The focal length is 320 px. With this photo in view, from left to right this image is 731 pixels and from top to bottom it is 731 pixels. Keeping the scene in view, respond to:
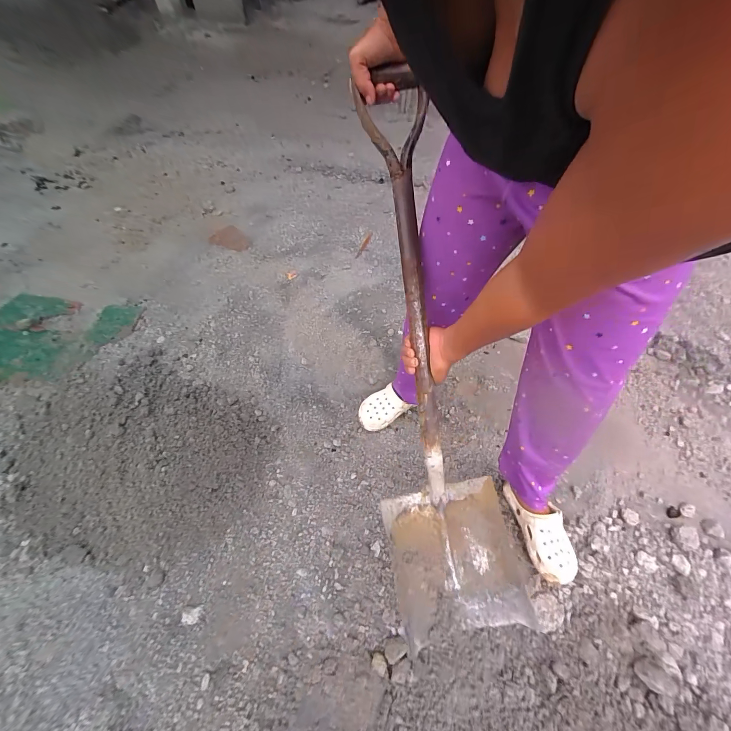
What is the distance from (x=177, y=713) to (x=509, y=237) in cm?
107.0

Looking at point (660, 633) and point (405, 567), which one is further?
point (660, 633)

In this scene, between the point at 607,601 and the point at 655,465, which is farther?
the point at 655,465

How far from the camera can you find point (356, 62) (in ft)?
1.556

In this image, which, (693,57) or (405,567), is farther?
(405,567)

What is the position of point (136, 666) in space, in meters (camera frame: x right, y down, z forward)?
(-0.480, 0.630, 0.676)

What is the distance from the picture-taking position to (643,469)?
0.972 metres

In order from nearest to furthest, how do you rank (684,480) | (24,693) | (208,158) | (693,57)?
(693,57)
(24,693)
(684,480)
(208,158)

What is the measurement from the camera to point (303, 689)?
66.2 cm

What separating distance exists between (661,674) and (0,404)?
6.251 feet

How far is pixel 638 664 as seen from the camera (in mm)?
677

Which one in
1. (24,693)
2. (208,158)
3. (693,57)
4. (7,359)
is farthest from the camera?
(208,158)

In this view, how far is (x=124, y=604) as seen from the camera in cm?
74.0

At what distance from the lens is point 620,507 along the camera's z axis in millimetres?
893

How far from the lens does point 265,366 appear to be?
43.77 inches

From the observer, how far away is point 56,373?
1098 millimetres

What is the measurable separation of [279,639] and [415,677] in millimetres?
296

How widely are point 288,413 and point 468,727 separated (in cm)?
80.5

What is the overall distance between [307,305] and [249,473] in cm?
65.8

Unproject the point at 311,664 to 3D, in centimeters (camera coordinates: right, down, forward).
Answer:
(-11.4, 63.2, 68.3)

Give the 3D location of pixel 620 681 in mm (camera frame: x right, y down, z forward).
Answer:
(524, 649, 664)

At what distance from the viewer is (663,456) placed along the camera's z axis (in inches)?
39.34

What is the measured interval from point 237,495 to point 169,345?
61.5cm
